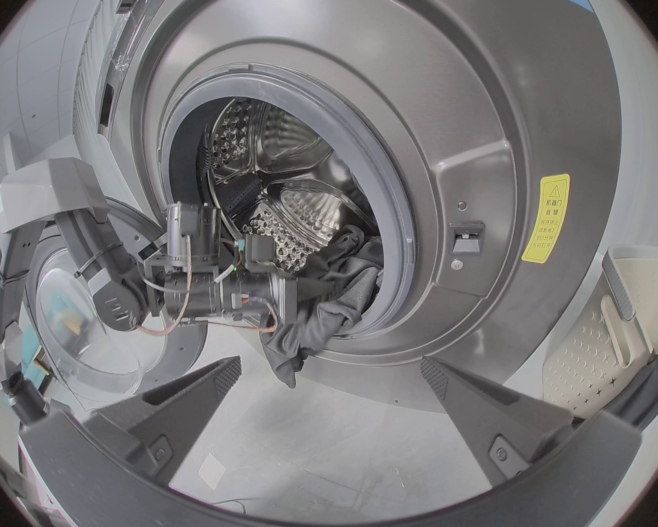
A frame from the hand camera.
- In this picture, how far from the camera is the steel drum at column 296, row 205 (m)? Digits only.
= 0.540
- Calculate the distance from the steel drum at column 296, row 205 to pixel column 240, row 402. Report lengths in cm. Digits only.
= 62.9
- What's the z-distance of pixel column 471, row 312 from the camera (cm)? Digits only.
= 13.9
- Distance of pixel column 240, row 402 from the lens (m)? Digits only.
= 0.499
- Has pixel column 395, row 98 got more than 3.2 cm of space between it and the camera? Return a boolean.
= true
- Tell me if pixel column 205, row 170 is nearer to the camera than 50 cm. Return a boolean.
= true
